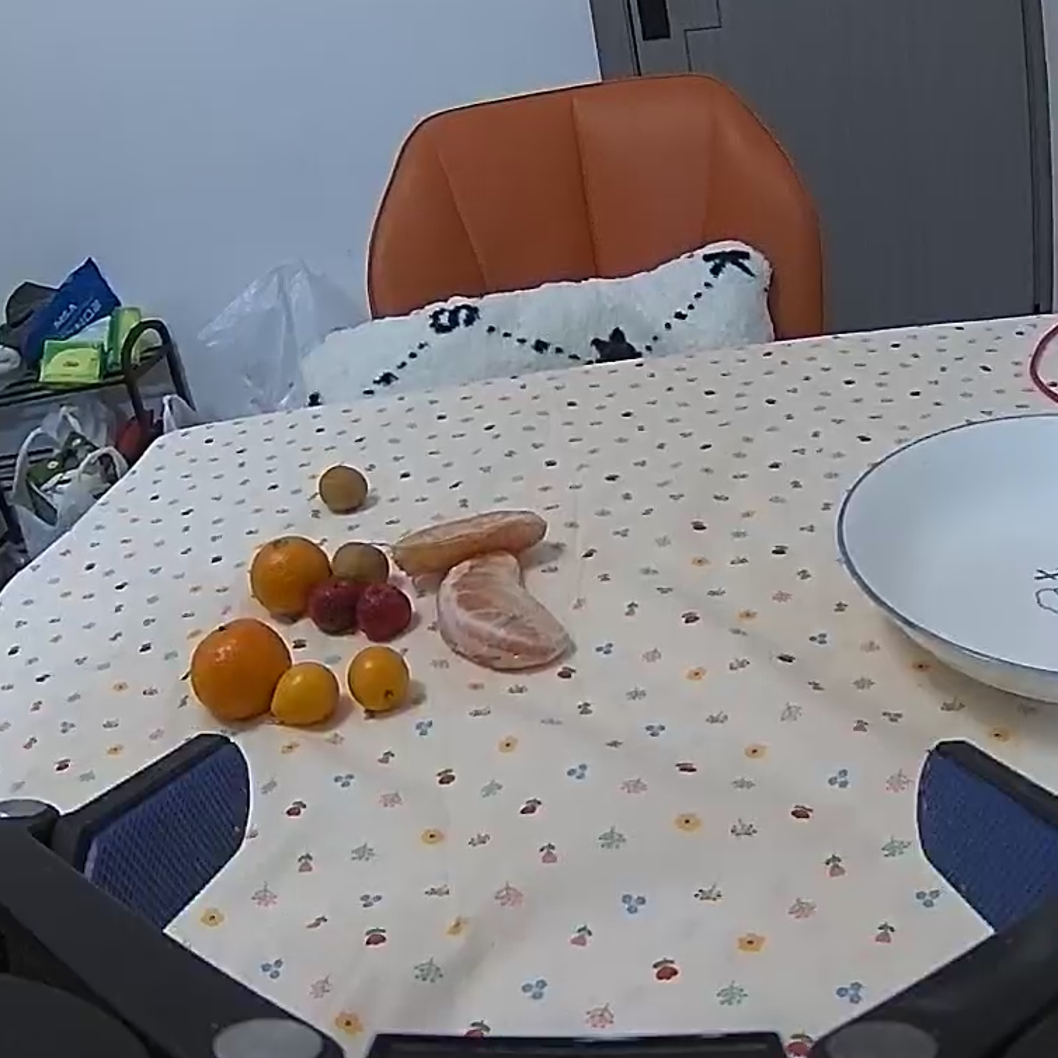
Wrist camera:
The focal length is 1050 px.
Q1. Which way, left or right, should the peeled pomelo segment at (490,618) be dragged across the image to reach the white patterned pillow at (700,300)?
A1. right

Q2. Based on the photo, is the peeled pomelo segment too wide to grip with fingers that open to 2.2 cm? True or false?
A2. true

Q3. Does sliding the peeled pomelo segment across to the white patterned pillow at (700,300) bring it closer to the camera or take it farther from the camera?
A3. farther

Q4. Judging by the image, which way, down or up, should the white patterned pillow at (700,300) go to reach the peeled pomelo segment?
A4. down

